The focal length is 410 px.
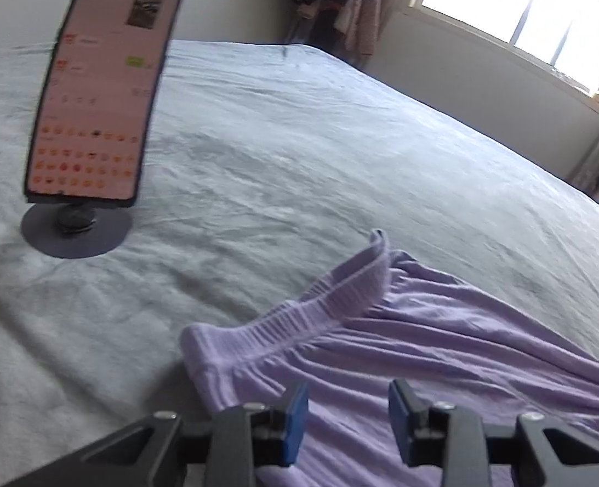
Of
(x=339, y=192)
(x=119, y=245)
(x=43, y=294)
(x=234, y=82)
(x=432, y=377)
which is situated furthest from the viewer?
(x=234, y=82)

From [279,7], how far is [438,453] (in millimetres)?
2753

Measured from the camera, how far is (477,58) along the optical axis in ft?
7.402

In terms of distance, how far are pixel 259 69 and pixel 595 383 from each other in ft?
3.260

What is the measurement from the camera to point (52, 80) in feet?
0.679

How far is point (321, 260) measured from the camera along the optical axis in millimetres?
318

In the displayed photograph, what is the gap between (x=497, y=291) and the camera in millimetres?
379

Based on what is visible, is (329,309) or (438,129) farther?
(438,129)

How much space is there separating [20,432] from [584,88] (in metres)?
2.937

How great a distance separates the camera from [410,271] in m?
0.337

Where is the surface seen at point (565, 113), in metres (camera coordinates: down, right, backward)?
(-0.877, 1.630, -2.099)

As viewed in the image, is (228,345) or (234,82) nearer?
(228,345)

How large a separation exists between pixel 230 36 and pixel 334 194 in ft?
6.846

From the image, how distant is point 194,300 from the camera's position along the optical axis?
0.792ft

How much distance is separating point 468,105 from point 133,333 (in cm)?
262.2

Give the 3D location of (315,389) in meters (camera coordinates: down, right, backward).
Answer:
(0.076, 0.007, -0.205)

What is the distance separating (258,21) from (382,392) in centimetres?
251.4

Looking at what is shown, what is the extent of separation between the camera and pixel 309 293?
0.880 ft

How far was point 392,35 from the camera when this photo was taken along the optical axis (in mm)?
2424

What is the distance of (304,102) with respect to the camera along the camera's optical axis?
80.0cm

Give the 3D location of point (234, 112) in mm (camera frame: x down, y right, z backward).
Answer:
(-195, -99, -586)

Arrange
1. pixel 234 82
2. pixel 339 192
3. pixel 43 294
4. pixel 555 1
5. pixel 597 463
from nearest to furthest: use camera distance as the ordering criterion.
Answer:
1. pixel 597 463
2. pixel 43 294
3. pixel 339 192
4. pixel 234 82
5. pixel 555 1
